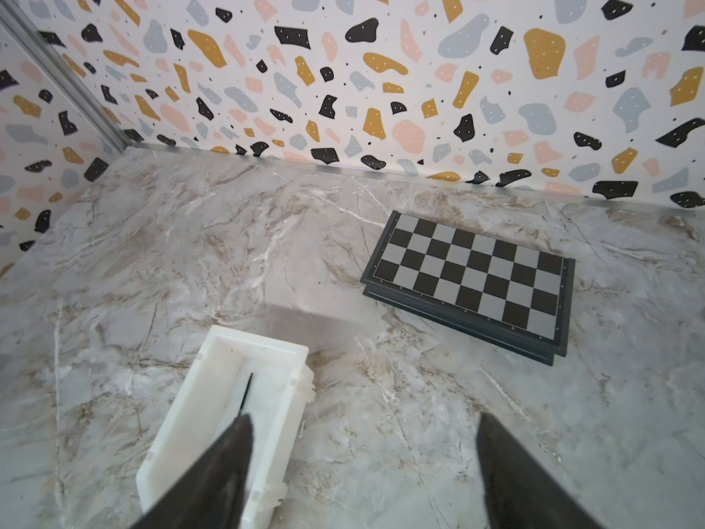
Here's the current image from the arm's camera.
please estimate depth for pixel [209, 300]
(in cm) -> The camera is 46.0 cm from pixel [209, 300].
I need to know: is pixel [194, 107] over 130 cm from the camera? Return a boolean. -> false
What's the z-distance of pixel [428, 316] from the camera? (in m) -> The depth is 0.387 m.
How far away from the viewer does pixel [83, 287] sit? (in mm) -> I'd estimate 512 mm.
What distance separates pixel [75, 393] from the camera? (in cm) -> Pixel [75, 393] sits about 41.7 cm away.
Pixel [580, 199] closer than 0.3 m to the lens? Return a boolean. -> false
